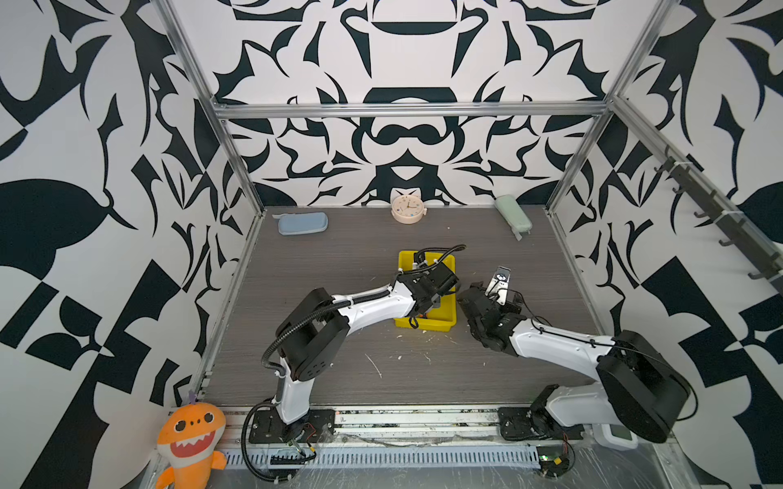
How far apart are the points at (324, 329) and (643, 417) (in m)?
0.466
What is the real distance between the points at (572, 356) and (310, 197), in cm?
103.8
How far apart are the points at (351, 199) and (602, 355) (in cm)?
99.0
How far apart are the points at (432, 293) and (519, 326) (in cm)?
18.8
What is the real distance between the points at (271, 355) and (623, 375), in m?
0.496
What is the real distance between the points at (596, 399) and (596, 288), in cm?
61.1
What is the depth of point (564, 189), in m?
1.179
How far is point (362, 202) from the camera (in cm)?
126.4
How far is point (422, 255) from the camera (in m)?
0.807
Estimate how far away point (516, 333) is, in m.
0.609
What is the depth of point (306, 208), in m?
1.268
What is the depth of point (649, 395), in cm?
42.9
